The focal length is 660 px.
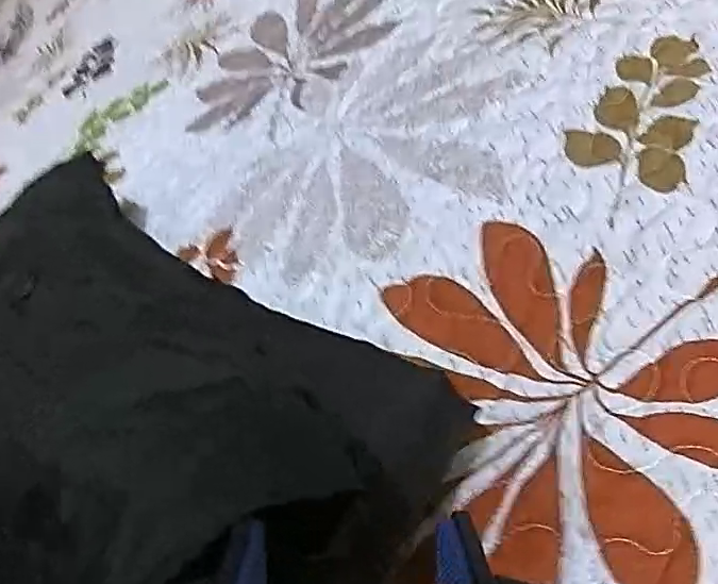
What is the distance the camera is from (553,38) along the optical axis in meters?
0.320

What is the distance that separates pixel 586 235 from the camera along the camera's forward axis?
24.0 centimetres

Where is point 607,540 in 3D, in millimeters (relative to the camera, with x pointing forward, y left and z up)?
(175, -75, -73)

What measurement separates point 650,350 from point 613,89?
0.136m

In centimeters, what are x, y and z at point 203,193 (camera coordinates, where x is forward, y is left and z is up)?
(38.2, 9.2, 6.0)

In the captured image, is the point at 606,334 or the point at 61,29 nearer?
the point at 606,334

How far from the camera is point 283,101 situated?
0.406m

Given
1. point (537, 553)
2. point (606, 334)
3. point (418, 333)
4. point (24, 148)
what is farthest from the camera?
point (24, 148)

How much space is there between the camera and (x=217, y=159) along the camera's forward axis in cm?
39.9

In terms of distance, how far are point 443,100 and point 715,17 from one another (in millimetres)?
152

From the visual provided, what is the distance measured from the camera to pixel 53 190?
348 mm

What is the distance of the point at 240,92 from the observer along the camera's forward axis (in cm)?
44.5

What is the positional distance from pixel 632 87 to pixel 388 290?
146 millimetres

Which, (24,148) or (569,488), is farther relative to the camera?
(24,148)

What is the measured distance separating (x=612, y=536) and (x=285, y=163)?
263 mm

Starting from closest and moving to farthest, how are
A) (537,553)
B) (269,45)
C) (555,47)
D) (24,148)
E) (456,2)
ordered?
(537,553)
(555,47)
(456,2)
(269,45)
(24,148)

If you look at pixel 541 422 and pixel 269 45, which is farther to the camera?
pixel 269 45

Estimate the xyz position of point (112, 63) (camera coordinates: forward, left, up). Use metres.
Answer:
(0.590, 0.241, 0.232)

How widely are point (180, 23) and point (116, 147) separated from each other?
17.9 cm

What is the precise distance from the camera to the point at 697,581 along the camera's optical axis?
157 millimetres

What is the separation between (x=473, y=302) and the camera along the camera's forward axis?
245mm

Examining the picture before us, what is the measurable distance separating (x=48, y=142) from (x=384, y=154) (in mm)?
378

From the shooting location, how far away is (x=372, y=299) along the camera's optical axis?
0.269 m
